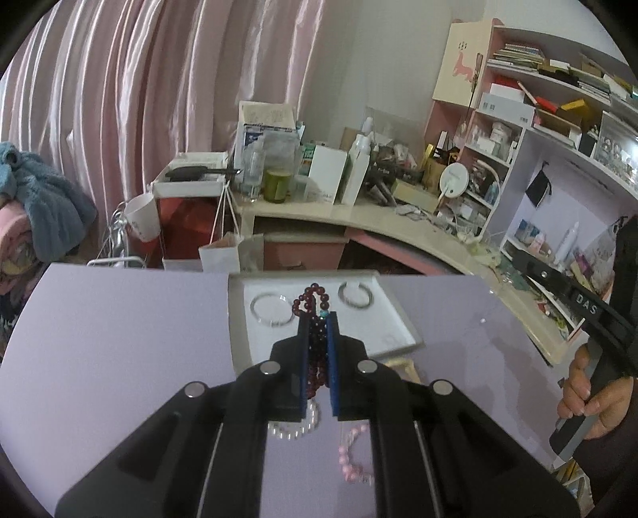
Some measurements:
Say the depth of the lilac table seen at (120, 339).
=> Roughly 26.3 cm.
From the camera, how far is pixel (321, 231)?
=> Roughly 85.6 cm.
How far off is pixel (164, 213) from whoever took this picture?
=> Roughly 62.0 cm.
When you look at this photo, can you tell me which of the two, pixel (342, 351) or the shallow grey tray seen at (392, 314), is positioned farther away from the camera that took it?
=> The shallow grey tray seen at (392, 314).
How far away does pixel (260, 325) sit from the point where this was shot?
=> Roughly 36.2 cm.
How much distance lies between the shallow grey tray seen at (392, 314) and the lilac table seen at (120, 339), point to point?
=> Roughly 47.3 cm.
